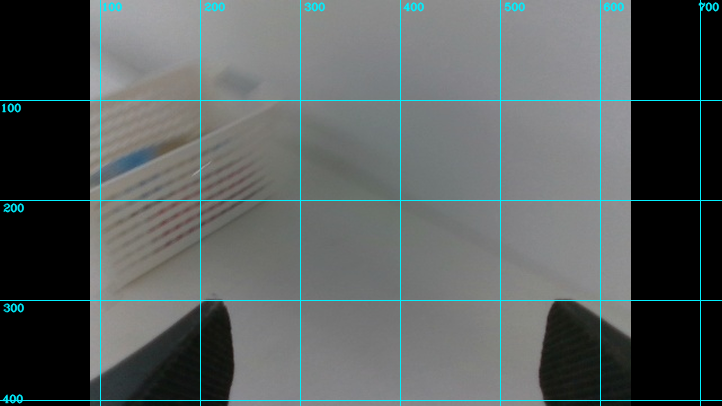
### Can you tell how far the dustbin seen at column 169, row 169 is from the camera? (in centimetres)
57.3

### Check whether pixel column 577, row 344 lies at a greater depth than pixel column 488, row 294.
No.

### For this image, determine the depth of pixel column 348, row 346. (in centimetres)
54.7

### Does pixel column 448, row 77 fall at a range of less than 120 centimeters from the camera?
Yes.

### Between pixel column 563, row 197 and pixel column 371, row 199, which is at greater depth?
pixel column 371, row 199

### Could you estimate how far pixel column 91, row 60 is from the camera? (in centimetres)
99.1

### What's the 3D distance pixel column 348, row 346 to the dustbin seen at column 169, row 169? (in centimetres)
27.9

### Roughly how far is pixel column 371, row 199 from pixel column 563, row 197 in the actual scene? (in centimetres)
28.0

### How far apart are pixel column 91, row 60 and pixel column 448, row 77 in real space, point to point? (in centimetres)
76.6

